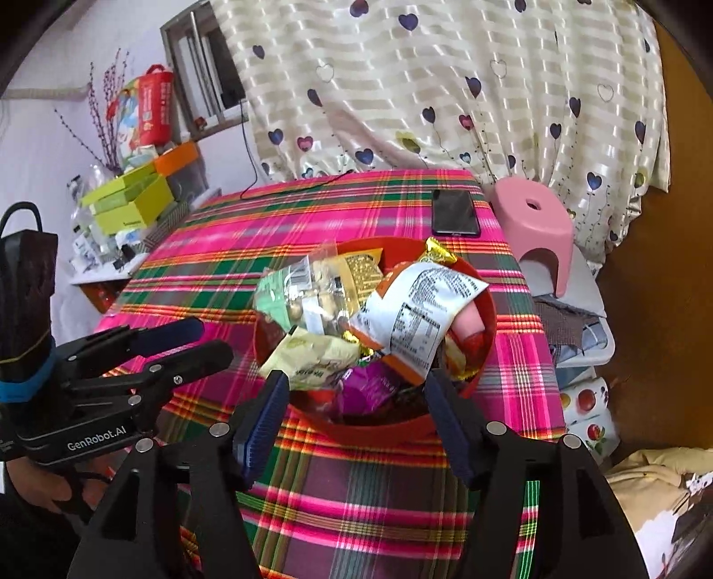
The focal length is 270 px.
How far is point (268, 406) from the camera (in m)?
0.090
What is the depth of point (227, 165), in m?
0.807
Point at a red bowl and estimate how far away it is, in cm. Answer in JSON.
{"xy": [365, 431], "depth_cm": 16.5}
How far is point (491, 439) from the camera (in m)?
0.069
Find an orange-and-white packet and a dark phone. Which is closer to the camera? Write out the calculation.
Orange-and-white packet: pixel (407, 316), depth ≈ 17.9 cm
Dark phone: pixel (454, 216), depth ≈ 40.6 cm
Depths: 17.9 < 40.6
Closer: orange-and-white packet
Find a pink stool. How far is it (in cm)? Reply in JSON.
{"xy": [533, 220], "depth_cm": 47.8}
